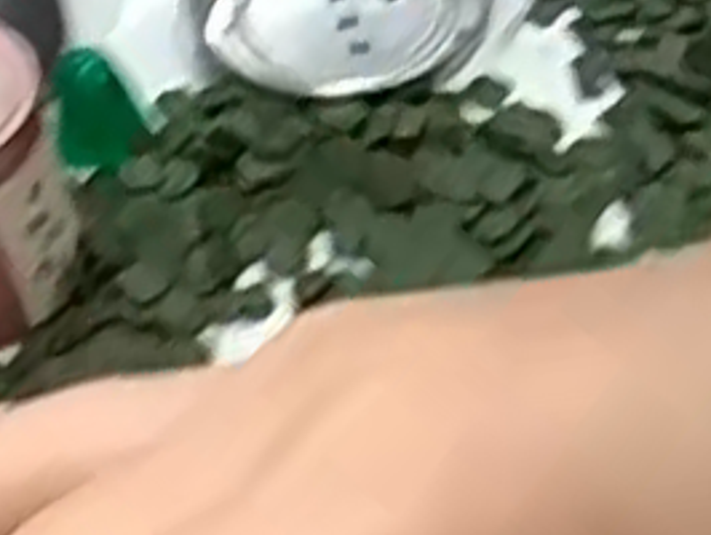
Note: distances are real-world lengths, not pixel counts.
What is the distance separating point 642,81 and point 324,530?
28.7 cm

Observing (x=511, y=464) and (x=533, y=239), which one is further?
(x=533, y=239)

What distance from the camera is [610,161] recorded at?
0.402 m

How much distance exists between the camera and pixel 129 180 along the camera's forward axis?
396 mm

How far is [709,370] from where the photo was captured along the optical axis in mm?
153

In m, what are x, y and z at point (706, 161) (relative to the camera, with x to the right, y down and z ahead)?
(0.083, -0.025, 0.392)

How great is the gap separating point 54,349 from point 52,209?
35 mm

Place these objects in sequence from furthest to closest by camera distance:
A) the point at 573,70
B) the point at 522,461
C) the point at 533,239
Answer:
the point at 573,70, the point at 533,239, the point at 522,461

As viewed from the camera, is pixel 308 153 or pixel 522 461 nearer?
pixel 522 461

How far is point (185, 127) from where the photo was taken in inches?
16.62

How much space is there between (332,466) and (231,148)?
0.257 metres

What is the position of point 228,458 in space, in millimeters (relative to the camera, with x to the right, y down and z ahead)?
(-12, 18, 156)

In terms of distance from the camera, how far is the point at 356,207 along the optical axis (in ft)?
1.291

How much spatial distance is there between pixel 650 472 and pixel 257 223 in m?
0.249

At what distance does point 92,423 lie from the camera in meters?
0.180

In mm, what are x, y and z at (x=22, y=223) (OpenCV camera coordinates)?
(-71, -9, 355)

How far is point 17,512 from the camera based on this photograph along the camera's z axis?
0.176 meters

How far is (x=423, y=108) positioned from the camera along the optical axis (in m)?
0.410

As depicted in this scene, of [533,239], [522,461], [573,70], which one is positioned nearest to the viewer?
[522,461]

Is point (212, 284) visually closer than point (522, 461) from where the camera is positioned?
No

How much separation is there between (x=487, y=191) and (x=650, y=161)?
42 mm

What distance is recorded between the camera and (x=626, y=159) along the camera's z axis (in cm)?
40.2
